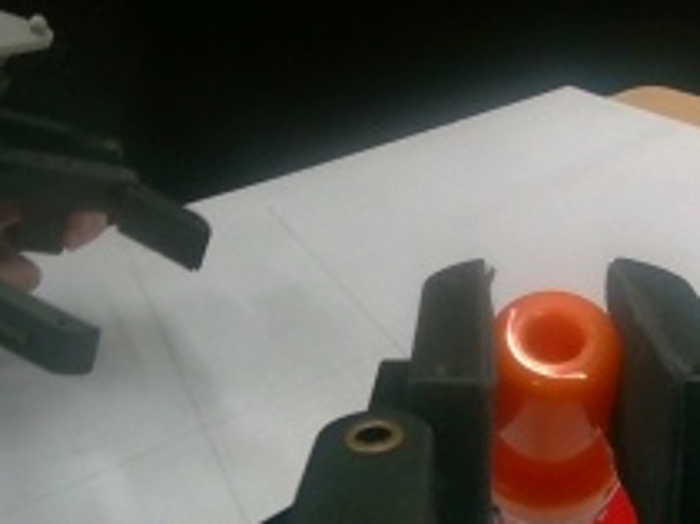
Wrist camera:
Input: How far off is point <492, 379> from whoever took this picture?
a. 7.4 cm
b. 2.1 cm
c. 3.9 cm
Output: a. 7.4 cm
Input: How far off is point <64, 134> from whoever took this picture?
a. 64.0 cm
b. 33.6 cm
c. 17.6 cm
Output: b. 33.6 cm
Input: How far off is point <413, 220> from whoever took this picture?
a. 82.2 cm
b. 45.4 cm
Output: b. 45.4 cm
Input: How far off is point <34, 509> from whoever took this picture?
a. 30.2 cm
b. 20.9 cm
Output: a. 30.2 cm
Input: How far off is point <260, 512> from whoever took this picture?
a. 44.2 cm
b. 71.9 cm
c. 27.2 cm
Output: c. 27.2 cm
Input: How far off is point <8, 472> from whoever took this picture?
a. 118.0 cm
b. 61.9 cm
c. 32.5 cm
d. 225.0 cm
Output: c. 32.5 cm
